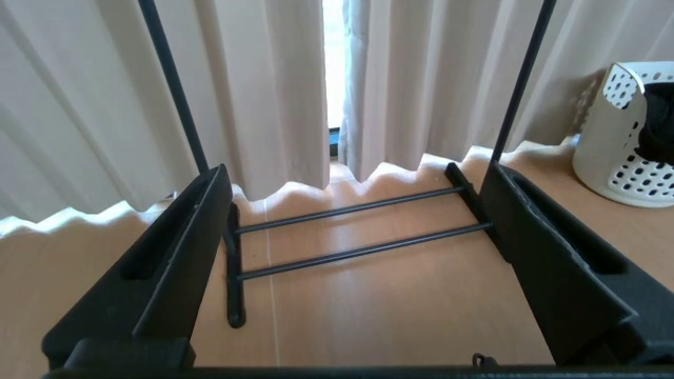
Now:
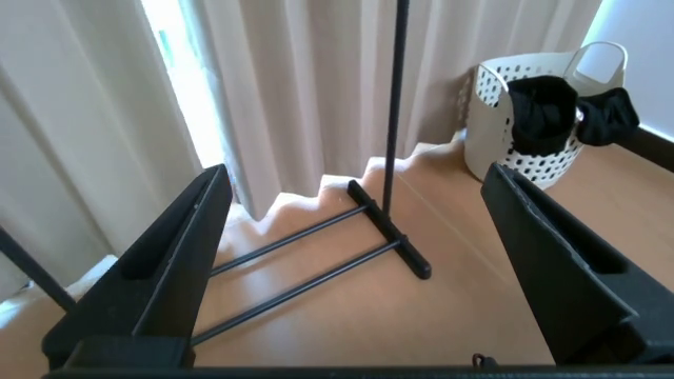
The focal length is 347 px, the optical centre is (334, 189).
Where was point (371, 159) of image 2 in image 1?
[472, 148]
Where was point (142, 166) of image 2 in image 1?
[279, 111]
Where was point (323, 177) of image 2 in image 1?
[424, 155]
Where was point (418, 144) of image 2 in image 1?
[524, 142]
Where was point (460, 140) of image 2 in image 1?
[571, 145]
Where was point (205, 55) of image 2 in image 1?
[357, 19]
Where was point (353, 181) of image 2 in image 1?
[452, 164]
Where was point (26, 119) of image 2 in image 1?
[215, 53]
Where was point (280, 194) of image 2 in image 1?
[382, 163]
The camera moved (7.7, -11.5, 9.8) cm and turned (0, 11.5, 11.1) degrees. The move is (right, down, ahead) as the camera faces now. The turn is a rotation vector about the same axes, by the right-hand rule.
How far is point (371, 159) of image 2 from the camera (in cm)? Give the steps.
Same point in image 1: (472, 148)
Lens distortion: small
Corrected for the turn = (472, 148) rotated by (0, -11.5, -11.1) degrees = (387, 132)
Disparity in y = 132 - 159 = -27 px
Pixels from centre = 132 - 189 = -57 px
Depth = (focal length × move down - pixels from centre × move ahead) / disparity = (347 × (-11.5) - (-57) × 9.8) / (-27) = (-3990.5 - (-558.6)) / (-27) = -3431.9 / (-27) = 127.1 cm
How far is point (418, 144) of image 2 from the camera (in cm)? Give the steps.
Same point in image 1: (524, 142)
Lens distortion: small
Corrected for the turn = (524, 142) rotated by (0, -11.5, -11.1) degrees = (431, 119)
Disparity in y = 119 - 144 = -25 px
Pixels from centre = 119 - 189 = -70 px
Depth = (focal length × move down - pixels from centre × move ahead) / disparity = (347 × (-11.5) - (-70) × 9.8) / (-25) = (-3990.5 - (-686)) / (-25) = -3304.5 / (-25) = 132.2 cm
